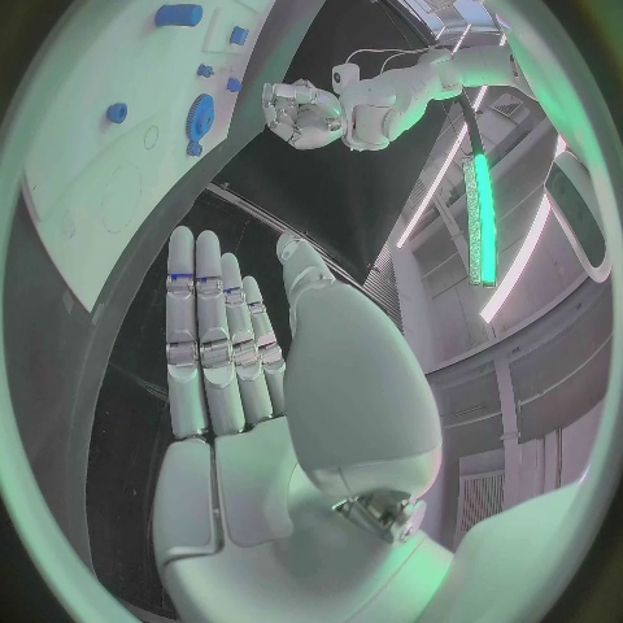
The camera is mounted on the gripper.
The surface at (158, 275) is it farther from camera than the surface at (325, 216)?

no

The surface at (439, 252) is it farther from camera than the surface at (292, 210)?

yes

The surface at (417, 248) is it farther from camera than the surface at (427, 329)?

yes

Find the real distance, not the image one, between the surface at (325, 216) and the surface at (158, 275). [feet]

3.3ft

The surface at (396, 293) — depth? [feet]

5.8ft

how far the surface at (439, 252) from the surface at (396, 293)
[feet]

5.7ft

